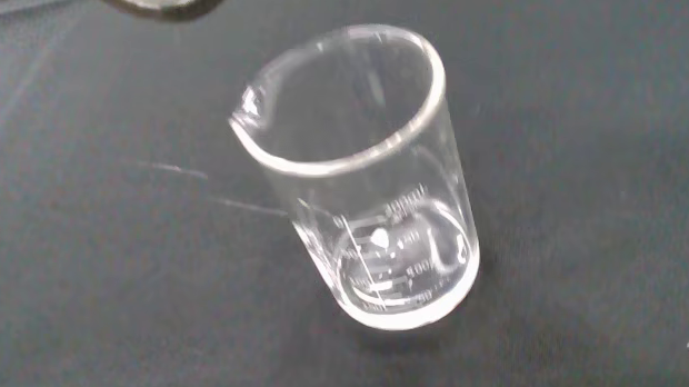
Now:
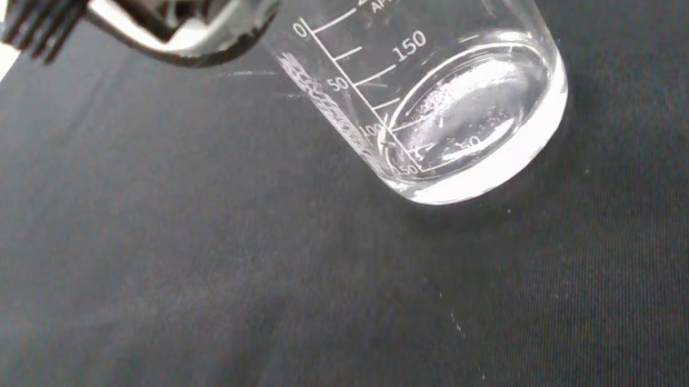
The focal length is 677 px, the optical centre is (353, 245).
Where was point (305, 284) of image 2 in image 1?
[269, 382]
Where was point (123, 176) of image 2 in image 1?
[38, 247]
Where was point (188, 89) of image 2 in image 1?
[106, 169]
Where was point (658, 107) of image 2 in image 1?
[542, 280]
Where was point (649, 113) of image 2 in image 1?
[536, 284]
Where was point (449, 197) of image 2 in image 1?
[393, 326]
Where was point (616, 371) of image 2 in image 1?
out of view
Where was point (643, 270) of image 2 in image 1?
out of view
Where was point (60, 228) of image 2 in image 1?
out of view
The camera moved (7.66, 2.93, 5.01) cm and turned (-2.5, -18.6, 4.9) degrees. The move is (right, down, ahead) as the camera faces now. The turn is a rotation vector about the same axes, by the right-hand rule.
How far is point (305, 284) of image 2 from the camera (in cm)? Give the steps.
Same point in image 1: (269, 382)
Lens distortion: small
With the camera's turn undone = (269, 382) rotated by (2.5, 18.6, -4.9) degrees = (502, 350)
Parallax in x = 502 − 305 = 197 px
Pixels from centre = 502 − 353 = 149 px
Depth = (focal length × move right − pixels from centre × move ahead) ÷ parallax = (677 × 7.66 − 149 × 5.01) ÷ 197 = (5185.82 − 746.49) ÷ 197 = 4439.33 ÷ 197 = 22.5 cm
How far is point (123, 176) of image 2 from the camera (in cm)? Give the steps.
Same point in image 1: (38, 247)
Lens distortion: small
With the camera's turn undone = (38, 247) rotated by (2.5, 18.6, -4.9) degrees = (277, 234)
Parallax in x = 277 − 123 = 154 px
Pixels from centre = 277 − 353 = -76 px
Depth = (focal length × move right − pixels from centre × move ahead) ÷ parallax = (677 × 7.66 − (-76) × 5.01) ÷ 154 = (5185.82 − (-380.76)) ÷ 154 = 5566.58 ÷ 154 = 36.1 cm
